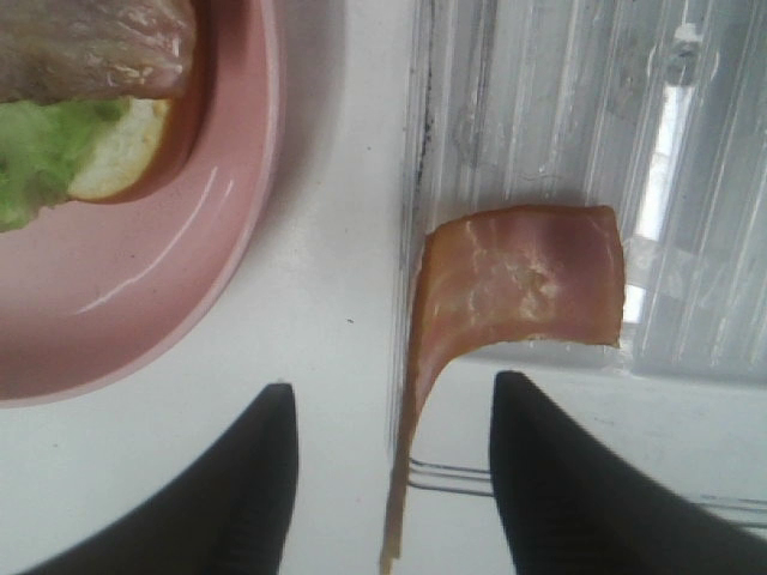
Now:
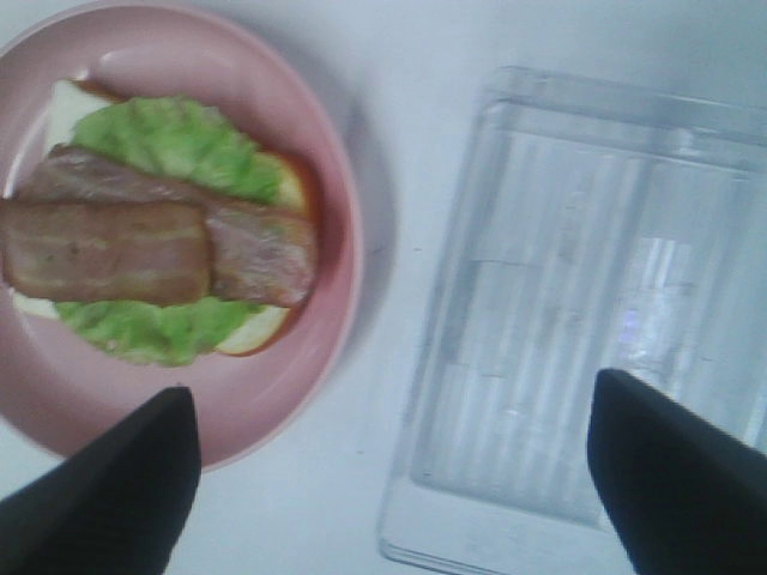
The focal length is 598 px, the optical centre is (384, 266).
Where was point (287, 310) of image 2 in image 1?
[164, 107]
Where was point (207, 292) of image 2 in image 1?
[10, 95]
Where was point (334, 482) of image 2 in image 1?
[315, 369]
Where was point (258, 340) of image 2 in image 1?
[133, 170]
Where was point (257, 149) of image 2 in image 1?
out of view
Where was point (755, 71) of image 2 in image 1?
out of view
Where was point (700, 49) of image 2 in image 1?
out of view
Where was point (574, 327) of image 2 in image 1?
[678, 68]
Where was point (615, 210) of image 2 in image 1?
out of view
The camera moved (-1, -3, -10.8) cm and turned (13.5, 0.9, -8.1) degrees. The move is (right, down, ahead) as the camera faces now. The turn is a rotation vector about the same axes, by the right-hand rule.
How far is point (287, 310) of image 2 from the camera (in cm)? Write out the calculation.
In image 1: (164, 107)
Lens distortion: small
Corrected for the turn = (164, 107) rotated by (-13.5, -0.9, 8.1) degrees = (176, 222)
Shift in x = 176 - 287 = -111 px
Pixels from centre = 176 - 384 = -208 px
Depth = (focal length * move right - pixels from centre * move ahead) / shift = (598 * (-1) - (-208) * (-10.8)) / (-111) = (-598 - 2246.4) / (-111) = -2844.4 / (-111) = 25.6 cm
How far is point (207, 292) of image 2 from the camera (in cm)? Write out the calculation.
In image 1: (10, 95)
Lens distortion: small
Corrected for the turn = (10, 95) rotated by (-13.5, -0.9, 8.1) degrees = (32, 190)
Shift in x = 32 - 207 = -175 px
Pixels from centre = 32 - 384 = -352 px
Depth = (focal length * move right - pixels from centre * move ahead) / shift = (598 * (-1) - (-352) * (-10.8)) / (-175) = (-598 - 3801.6) / (-175) = -4399.6 / (-175) = 25.1 cm
